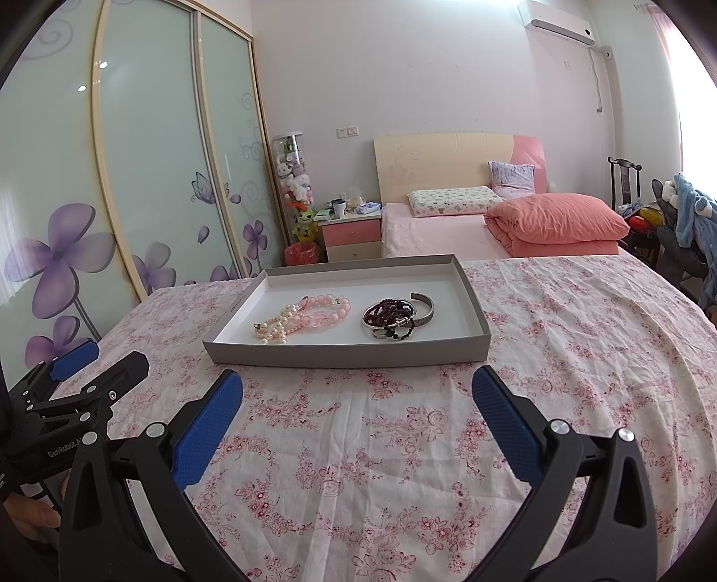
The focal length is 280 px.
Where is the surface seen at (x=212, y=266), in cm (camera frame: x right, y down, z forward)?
(-79.4, -13.2, 136.8)

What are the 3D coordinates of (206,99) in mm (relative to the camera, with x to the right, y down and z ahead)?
(-873, -1110, 1134)

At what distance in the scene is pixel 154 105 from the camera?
79.5 centimetres

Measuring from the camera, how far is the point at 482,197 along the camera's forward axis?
1691 millimetres

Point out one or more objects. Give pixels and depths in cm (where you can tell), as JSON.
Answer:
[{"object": "pink floral cloth", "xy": [582, 358], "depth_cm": 21.7}, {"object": "pearl strand", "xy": [273, 329]}, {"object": "black bead strand", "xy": [399, 331]}, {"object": "pink bead bracelet", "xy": [329, 309]}, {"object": "silver bangle", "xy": [425, 309]}, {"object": "shallow grey tray", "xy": [344, 354], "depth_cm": 26.3}]

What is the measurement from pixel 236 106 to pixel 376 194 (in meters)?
1.322

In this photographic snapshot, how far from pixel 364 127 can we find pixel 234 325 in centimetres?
206.6

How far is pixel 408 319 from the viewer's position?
0.311 metres

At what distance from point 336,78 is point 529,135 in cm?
167.3

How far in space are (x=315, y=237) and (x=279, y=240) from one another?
34.5 centimetres

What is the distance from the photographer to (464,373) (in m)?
0.246

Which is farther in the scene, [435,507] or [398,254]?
[398,254]

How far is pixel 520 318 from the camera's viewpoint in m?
0.299

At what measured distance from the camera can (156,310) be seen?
0.472 m

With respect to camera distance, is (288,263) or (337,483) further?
(288,263)

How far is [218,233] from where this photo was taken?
1427mm

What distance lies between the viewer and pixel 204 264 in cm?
129.5

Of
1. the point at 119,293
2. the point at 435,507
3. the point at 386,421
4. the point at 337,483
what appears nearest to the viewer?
the point at 435,507
